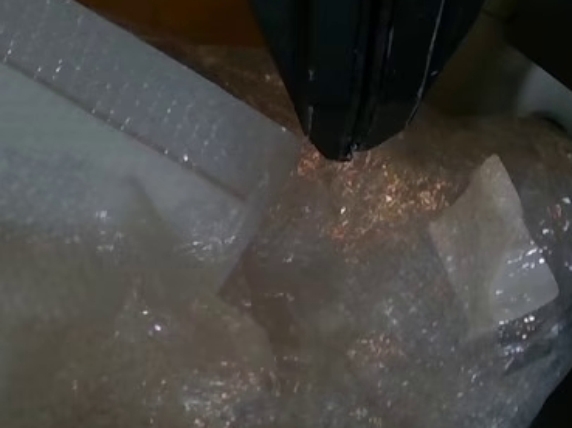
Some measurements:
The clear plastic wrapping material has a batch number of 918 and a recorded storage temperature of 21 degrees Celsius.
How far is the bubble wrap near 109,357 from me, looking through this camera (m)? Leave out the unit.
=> 0.309
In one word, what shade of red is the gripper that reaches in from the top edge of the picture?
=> Black
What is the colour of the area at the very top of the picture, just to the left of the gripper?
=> The area is a brownish orange.
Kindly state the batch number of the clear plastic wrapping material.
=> The batch number of the clear plastic wrapping material is 918.
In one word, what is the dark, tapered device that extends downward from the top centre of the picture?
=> Gripper
